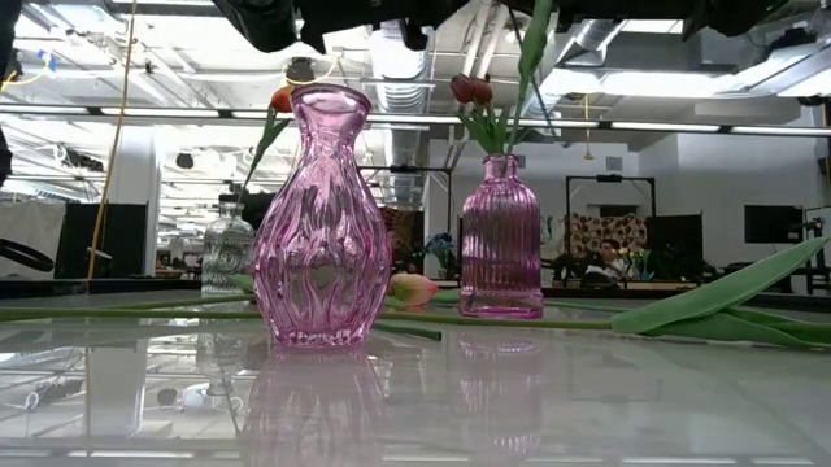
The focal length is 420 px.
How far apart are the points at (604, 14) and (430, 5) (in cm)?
19.1
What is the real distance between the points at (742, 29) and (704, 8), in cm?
6.2
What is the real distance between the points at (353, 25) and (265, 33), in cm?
9.3
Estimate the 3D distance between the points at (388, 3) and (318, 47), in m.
0.087
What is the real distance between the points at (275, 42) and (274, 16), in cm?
3.5
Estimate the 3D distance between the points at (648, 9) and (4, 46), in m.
0.626
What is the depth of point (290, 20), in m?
0.435
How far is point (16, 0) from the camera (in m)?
0.409
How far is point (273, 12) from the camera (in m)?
0.415
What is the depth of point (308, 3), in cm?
42.8
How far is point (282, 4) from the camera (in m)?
0.418
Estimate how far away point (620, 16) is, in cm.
43.5
